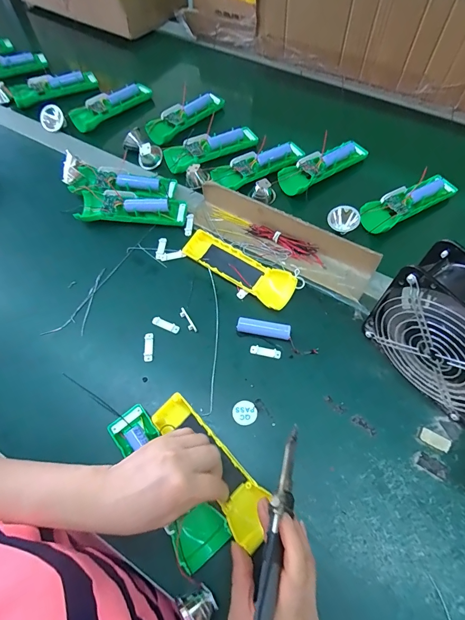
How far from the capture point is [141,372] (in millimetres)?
428

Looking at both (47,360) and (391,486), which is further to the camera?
(47,360)

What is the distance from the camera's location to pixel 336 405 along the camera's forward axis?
399mm

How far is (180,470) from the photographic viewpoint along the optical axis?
28.5 centimetres

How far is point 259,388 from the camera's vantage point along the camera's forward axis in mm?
413

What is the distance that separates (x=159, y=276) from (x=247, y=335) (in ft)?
0.52

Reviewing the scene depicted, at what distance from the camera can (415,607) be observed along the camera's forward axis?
314mm

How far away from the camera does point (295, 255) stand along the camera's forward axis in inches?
19.34

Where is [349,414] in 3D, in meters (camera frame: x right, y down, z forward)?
(0.132, 0.119, 0.394)

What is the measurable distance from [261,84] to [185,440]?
83.4 centimetres

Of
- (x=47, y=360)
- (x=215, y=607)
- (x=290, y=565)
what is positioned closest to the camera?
(x=290, y=565)

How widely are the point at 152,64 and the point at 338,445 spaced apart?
984 mm

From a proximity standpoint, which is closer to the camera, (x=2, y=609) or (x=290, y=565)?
(x=2, y=609)

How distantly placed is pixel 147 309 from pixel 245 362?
0.15 m

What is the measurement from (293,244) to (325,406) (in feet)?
0.74

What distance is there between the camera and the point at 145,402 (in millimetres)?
412

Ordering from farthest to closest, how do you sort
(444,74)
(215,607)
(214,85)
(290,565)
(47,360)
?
(214,85) > (444,74) > (47,360) > (215,607) > (290,565)

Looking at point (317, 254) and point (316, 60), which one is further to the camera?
point (316, 60)

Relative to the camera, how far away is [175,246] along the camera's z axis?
0.52 metres

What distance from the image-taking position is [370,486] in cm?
36.0

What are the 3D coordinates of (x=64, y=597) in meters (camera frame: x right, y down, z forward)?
(-0.108, 0.185, 0.223)

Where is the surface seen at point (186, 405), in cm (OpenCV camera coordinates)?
(-5.2, 10.8, 39.1)

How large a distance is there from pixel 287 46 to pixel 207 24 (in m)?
0.21
